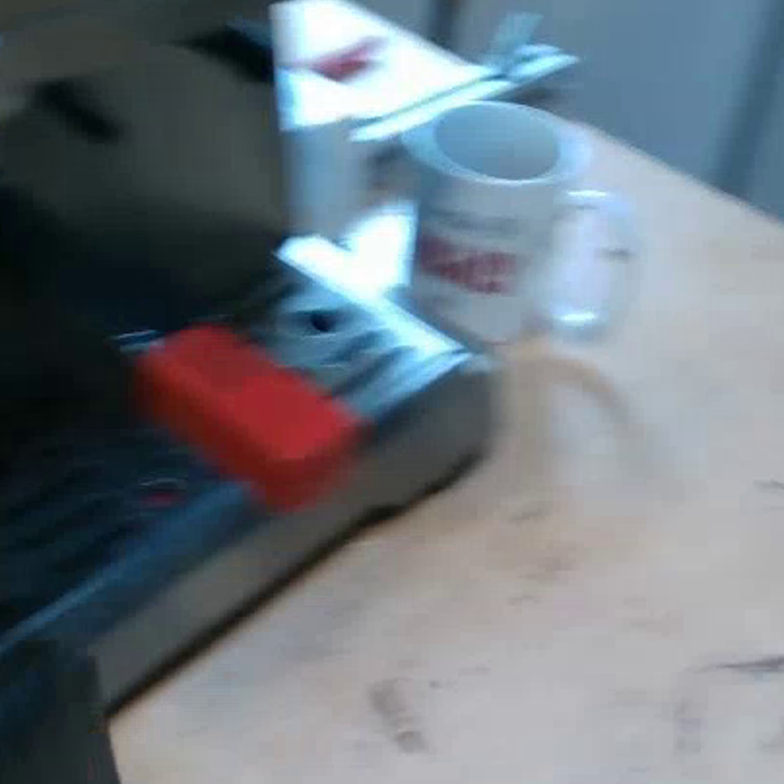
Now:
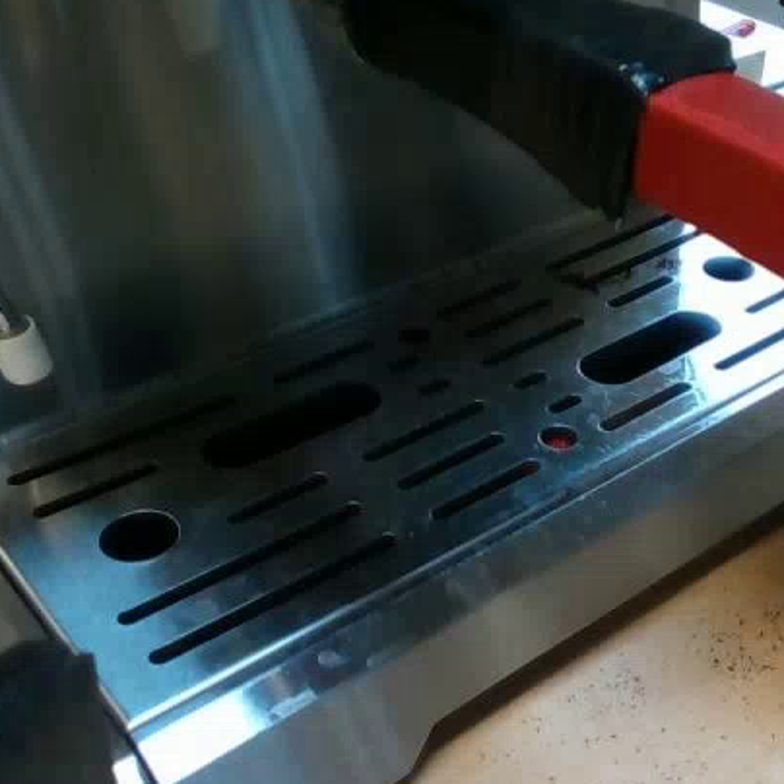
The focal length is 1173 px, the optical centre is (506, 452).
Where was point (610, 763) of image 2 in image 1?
[205, 747]
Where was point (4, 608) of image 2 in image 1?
out of view
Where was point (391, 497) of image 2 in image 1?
[7, 560]
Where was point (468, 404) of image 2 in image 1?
[84, 467]
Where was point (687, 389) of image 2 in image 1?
hidden
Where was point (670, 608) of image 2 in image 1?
[260, 614]
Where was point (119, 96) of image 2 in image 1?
out of view
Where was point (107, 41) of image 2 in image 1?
out of view
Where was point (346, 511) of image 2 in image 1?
out of view
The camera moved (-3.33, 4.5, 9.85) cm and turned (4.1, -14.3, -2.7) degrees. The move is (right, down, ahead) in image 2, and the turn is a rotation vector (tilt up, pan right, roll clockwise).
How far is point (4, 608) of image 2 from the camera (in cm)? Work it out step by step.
In image 1: out of view, so can't triangulate
Estimated depth ≈ 27.4 cm
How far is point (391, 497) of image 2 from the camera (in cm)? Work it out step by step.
In image 1: (7, 560)
Lens distortion: small
With the camera's turn undone = (7, 560) rotated by (-4.1, 14.3, 2.7) degrees = (317, 620)
Parallax in y = 620 − 497 = 123 px
Pixels from centre = 620 − 452 = 168 px
Depth = (focal length × move down − pixels from centre × move ahead) / parallax = (1173 × 4.5 − 168 × 9.85) / 123 = (5278.5 − 1654.8) / 123 = 3623.7 / 123 = 29.5 cm
